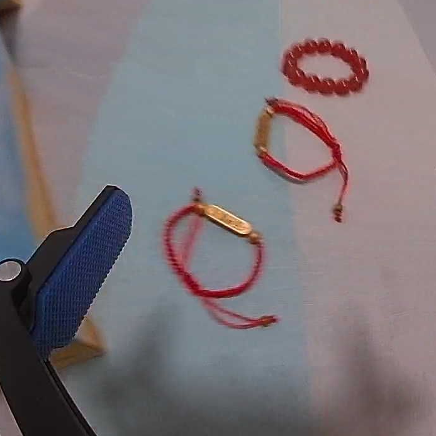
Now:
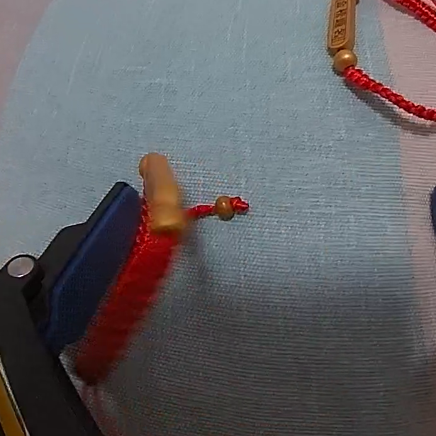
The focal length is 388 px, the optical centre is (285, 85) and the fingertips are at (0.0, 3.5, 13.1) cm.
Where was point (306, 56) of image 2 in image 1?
[242, 147]
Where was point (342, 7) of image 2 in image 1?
[263, 122]
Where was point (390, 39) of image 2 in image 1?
[287, 138]
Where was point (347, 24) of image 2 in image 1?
[264, 132]
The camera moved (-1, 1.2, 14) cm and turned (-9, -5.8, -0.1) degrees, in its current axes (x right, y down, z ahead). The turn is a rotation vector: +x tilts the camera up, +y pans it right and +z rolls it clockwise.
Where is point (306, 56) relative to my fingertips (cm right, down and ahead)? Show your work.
In image 1: (242, 147)
Lens distortion: too large to triangulate
Estimated depth ≈ 13.9 cm
Right of the camera = (x − centre x) × depth / focal length = (306 − 285) × 13.9 / 388 = 0.8 cm
Down from the camera = (y − centre y) × depth / focal length = (56 − 85) × 13.9 / 388 = -1.0 cm
Offset = (right, down, depth) − fingertips = (0.8, -1.0, 13.9) − (0.0, 3.5, 13.1) = (0.8, -4.5, 0.8) cm
Between the fingers? no
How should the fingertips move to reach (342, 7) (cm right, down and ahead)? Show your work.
In image 1: (263, 122)
Lens distortion: small
Corrected for the turn = (263, 122) rotated by (9, 5.8, 0.1) degrees = (302, 61)
Parallax in y = 61 − 7 = 54 px
Pixels from centre = 61 − 85 = -24 px
Depth = (focal length × move down − pixels from centre × move ahead) / parallax = (388 × 1.2 − (-24) × 14) / 54 = (465.6 − (-336)) / 54 = 801.6 / 54 = 14.8 cm
Right of the camera = (x − centre x) × depth / focal length = (342 − 285) × 14.8 / 388 = 2.2 cm
Down from the camera = (y − centre y) × depth / focal length = (7 − 85) × 14.8 / 388 = -3.0 cm
Offset = (right, down, depth) − fingertips = (2.2, -3.0, 14.8) − (0.0, 3.5, 13.1) = (2.2, -6.5, 1.7) cm
Between the fingers? no
